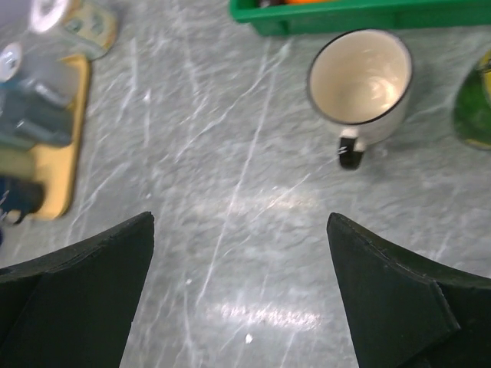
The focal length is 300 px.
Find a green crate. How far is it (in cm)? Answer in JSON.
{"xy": [338, 15], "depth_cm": 32.5}
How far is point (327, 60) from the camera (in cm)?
28.6
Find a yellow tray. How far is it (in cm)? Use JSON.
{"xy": [55, 162], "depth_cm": 55.8}
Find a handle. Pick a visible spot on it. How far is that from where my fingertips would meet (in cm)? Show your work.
Where the fingertips would meet: at (240, 219), depth ≈ 14.9 cm
Handle: at (350, 153), depth ≈ 26.8 cm
Ahead = object depth − fingertip depth = 26.8 − 14.9 = 11.9 cm
Right of the fingertips ≈ 9.3 cm
Down from the fingertips ≈ -4.4 cm
Total distance = √(ahead² + right² + down²) = √(11.9² + 9.3² + (-4.4)²) = 15.7 cm
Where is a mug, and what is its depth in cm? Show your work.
Pixel: (360, 74)
Edges: (340, 36), (388, 136)
Apparent size = √((388 − 340)² + (136 − 36)²) = 111 px
Physical size ≈ 11.1 cm
Depth = focal length × physical size ÷ apparent size = 300 × 11.1 ÷ 111 = 30.0 cm
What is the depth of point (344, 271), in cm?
12.3
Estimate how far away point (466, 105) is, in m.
0.241
